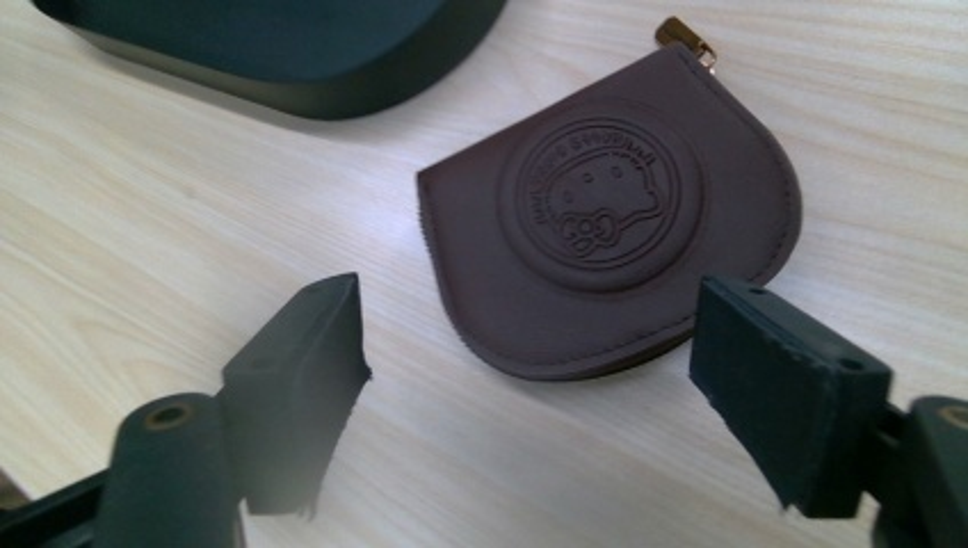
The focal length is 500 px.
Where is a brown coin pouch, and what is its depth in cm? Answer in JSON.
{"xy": [626, 197], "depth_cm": 14.4}
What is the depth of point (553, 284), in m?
0.144
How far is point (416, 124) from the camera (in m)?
0.204
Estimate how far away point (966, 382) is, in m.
0.133
